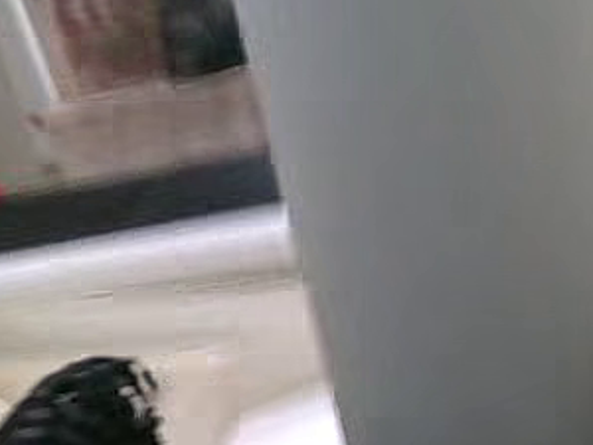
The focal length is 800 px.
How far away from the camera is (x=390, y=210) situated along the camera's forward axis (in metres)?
0.070

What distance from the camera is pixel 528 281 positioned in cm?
7.0

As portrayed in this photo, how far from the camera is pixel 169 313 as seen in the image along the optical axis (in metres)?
0.451

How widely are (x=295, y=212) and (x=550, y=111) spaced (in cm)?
2.5

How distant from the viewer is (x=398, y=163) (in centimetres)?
6.8

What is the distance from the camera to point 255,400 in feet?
1.286

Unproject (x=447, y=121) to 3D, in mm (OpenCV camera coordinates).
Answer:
(12, -8, 66)

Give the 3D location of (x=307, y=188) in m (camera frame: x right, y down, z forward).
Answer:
(0.001, -0.003, 0.074)

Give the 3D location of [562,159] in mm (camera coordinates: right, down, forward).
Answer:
(23, -5, 69)

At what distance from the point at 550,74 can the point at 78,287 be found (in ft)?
1.426

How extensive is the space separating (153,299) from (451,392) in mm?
396

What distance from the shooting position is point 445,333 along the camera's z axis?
7.2 cm

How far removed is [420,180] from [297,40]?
0.015 meters

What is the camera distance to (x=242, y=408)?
1.275 feet

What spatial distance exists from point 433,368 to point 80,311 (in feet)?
1.371

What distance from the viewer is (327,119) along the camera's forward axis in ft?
0.229

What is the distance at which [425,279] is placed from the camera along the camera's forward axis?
71 millimetres
